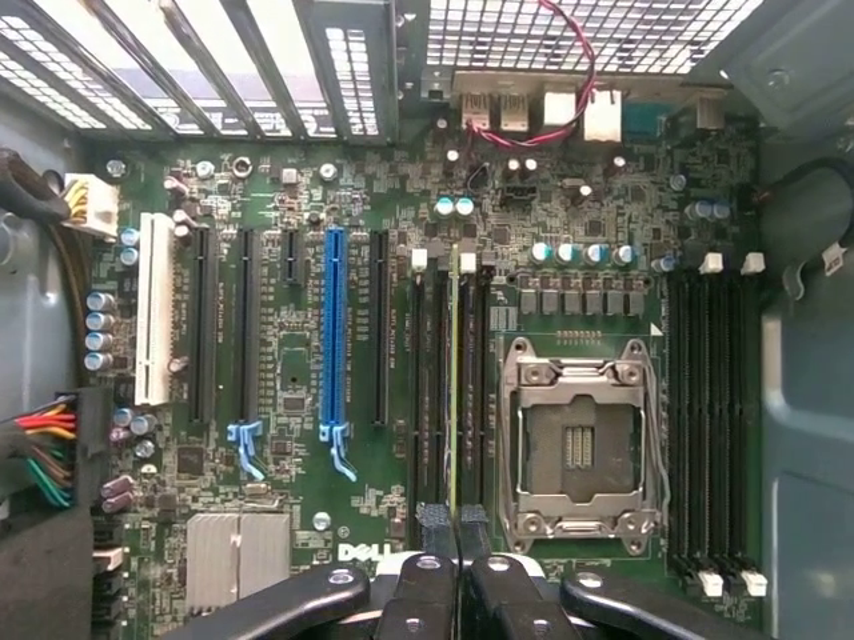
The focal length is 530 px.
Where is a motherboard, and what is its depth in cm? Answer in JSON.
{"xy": [363, 339], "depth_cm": 24.9}
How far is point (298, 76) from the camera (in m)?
0.19
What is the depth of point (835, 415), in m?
0.21
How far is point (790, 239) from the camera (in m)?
0.24
